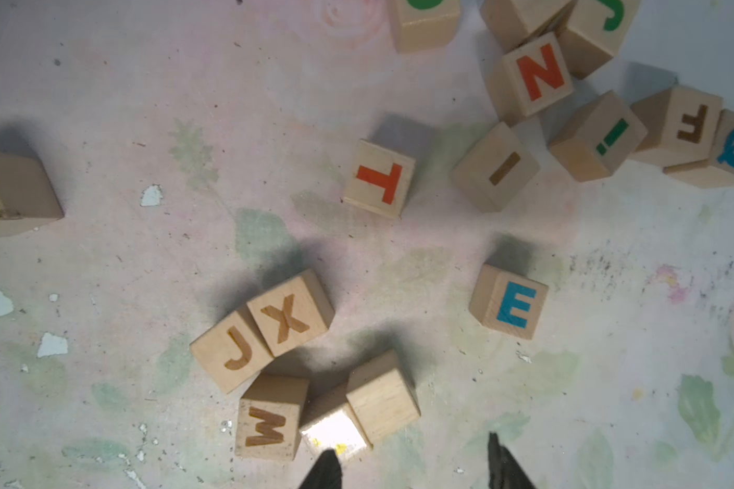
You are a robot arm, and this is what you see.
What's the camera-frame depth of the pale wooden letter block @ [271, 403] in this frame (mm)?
Estimated at 177 mm.
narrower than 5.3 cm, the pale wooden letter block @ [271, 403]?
yes
